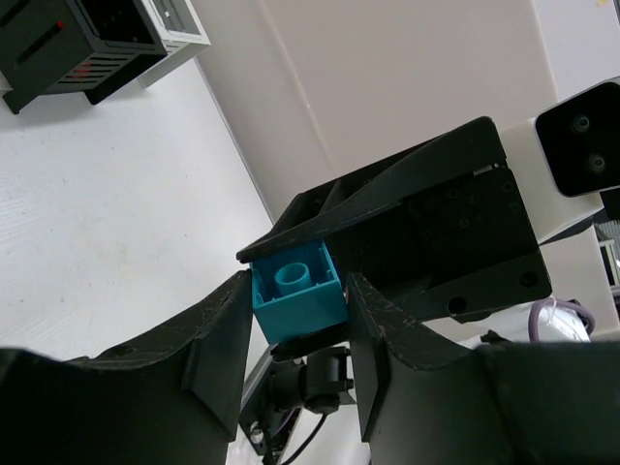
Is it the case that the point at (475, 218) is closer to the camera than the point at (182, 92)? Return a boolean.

true

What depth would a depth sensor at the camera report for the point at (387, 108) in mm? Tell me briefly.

About 696 millimetres.

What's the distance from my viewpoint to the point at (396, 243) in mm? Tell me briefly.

The camera is 196 millimetres from the point at (396, 243).

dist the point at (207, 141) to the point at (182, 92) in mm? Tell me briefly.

It's about 89 millimetres.

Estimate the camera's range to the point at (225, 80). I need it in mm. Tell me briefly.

Approximately 756 millimetres.

